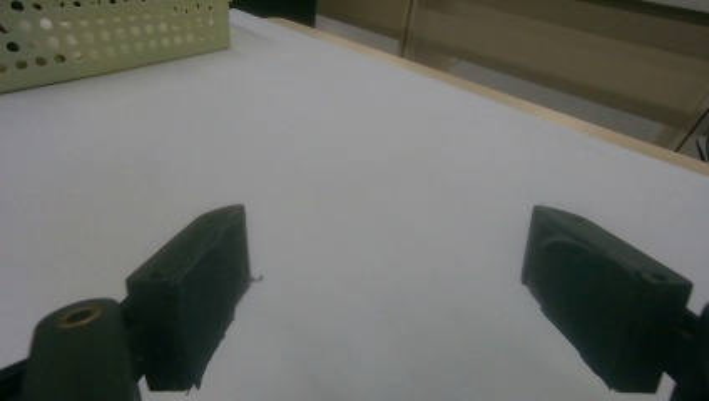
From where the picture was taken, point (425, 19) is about 1.684 metres away.
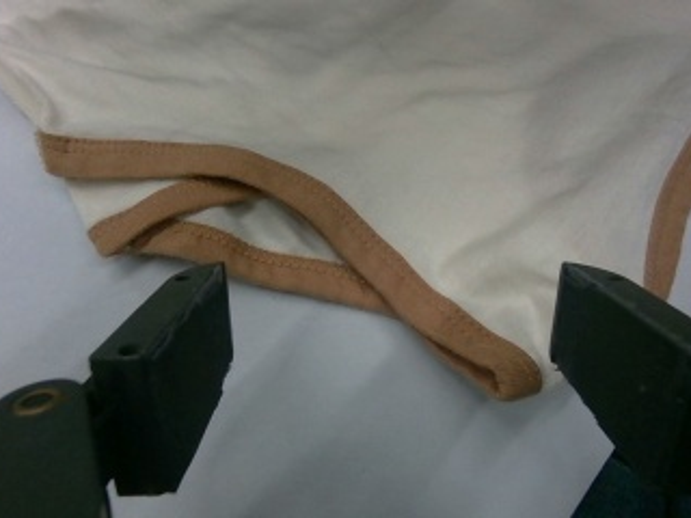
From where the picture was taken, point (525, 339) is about 0.123 metres away.
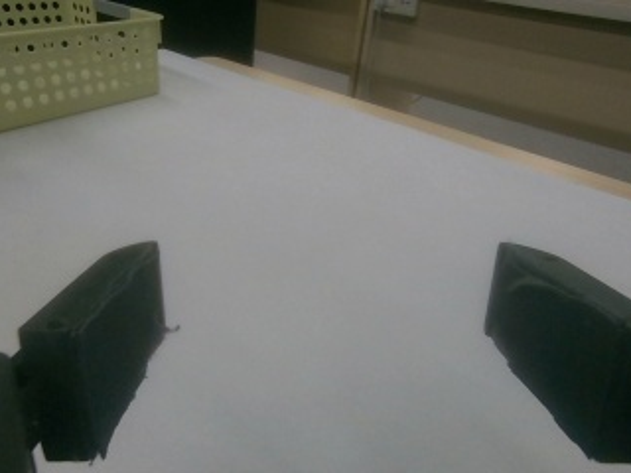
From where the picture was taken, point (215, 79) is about 0.551 metres away.
